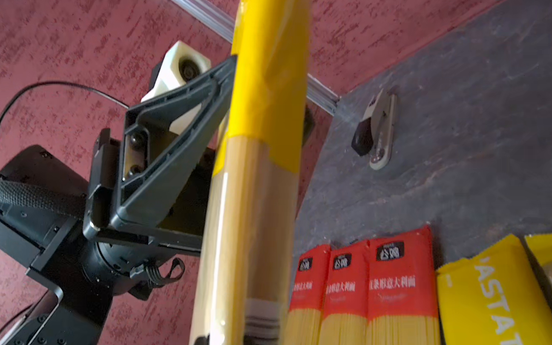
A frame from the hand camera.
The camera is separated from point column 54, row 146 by 0.52 m.
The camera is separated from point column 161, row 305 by 0.58 m.
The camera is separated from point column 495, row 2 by 0.53 m.
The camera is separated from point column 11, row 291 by 0.45 m.
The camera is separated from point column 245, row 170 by 0.08 m.
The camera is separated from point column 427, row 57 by 0.60 m.
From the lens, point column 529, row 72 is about 0.42 m away.
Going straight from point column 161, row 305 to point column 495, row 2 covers 0.77 m.
